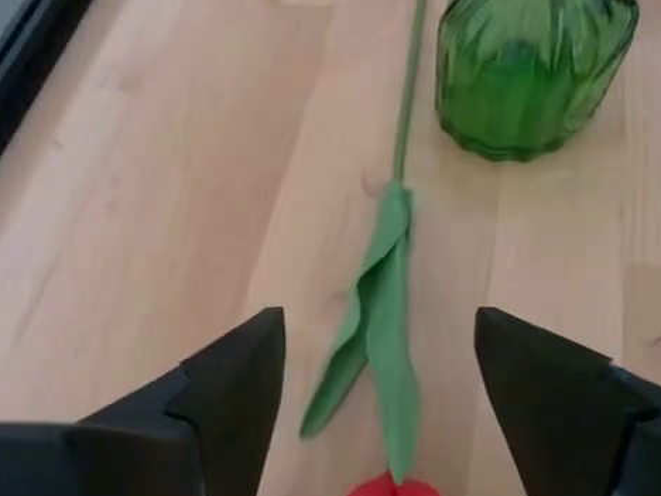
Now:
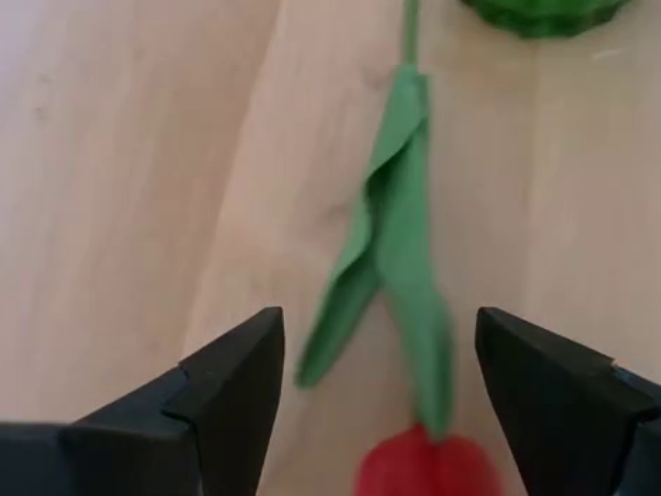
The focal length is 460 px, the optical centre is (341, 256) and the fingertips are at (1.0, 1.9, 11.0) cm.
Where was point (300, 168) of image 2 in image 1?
[311, 260]
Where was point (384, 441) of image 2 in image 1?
[363, 484]
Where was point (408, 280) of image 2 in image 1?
[389, 358]
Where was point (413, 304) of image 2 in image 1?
[391, 377]
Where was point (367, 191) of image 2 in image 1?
[359, 282]
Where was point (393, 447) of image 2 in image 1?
[369, 489]
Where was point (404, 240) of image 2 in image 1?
[388, 326]
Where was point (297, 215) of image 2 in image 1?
[307, 299]
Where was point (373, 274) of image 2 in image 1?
[363, 352]
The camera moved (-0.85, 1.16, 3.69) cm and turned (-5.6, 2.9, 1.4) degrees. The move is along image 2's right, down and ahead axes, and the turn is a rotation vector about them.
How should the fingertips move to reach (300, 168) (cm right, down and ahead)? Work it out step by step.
Match in image 1: (311, 260)
Lens distortion: small
With the camera's turn undone = (311, 260) rotated by (5.6, -2.9, -1.4) degrees = (287, 216)
Parallax in y = 216 - 168 = 48 px
Pixels from centre = 216 - 256 = -40 px
Depth = (focal length * move down - pixels from centre * move ahead) / parallax = (460 * 1.16 - (-40) * 3.69) / 48 = (533.6 - (-147.6)) / 48 = 681.2 / 48 = 14.2 cm
Right of the camera = (x - centre x) * depth / focal length = (300 - 341) * 14.2 / 460 = -1.3 cm
Down from the camera = (y - centre y) * depth / focal length = (168 - 256) * 14.2 / 460 = -2.7 cm
Offset = (right, down, depth) - fingertips = (-1.3, -2.7, 14.2) - (1.0, 1.9, 11.0) = (-2.3, -4.6, 3.2) cm
Between the fingers? no
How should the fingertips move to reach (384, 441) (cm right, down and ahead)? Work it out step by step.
Match in image 1: (363, 484)
Lens distortion: small
With the camera's turn undone = (363, 484) rotated by (5.6, -2.9, -1.4) degrees = (344, 430)
Parallax in x = 344 - 384 = -40 px
Pixels from centre = 344 - 341 = 3 px
Depth = (focal length * move right - pixels from centre * move ahead) / parallax = (460 * (-0.85) - 3 * 3.69) / (-40) = (-391 - 11.07) / (-40) = -402.07 / (-40) = 10.1 cm
Right of the camera = (x - centre x) * depth / focal length = (384 - 341) * 10.1 / 460 = 0.9 cm
Down from the camera = (y - centre y) * depth / focal length = (441 - 256) * 10.1 / 460 = 4.1 cm
Offset = (right, down, depth) - fingertips = (0.9, 4.1, 10.1) - (1.0, 1.9, 11.0) = (-0.1, 2.2, -0.9) cm
Between the fingers? maybe
